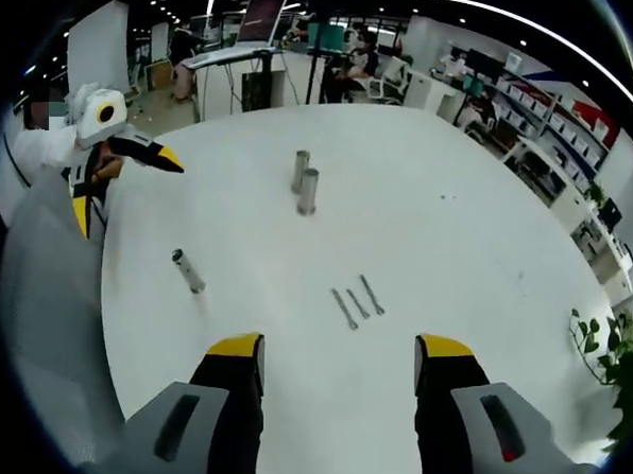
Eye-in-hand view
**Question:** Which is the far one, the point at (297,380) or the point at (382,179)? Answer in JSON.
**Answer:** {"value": "point at (382,179)"}

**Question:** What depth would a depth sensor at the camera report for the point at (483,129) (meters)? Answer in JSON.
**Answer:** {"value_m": 3.04}

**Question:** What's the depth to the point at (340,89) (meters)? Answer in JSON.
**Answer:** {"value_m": 2.04}

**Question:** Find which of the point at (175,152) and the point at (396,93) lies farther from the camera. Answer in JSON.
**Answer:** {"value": "point at (396,93)"}

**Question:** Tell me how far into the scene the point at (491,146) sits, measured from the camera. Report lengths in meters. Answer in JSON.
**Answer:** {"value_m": 3.08}

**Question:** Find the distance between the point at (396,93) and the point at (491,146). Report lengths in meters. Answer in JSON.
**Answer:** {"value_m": 2.17}

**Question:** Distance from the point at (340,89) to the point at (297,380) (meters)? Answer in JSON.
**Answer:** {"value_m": 2.54}

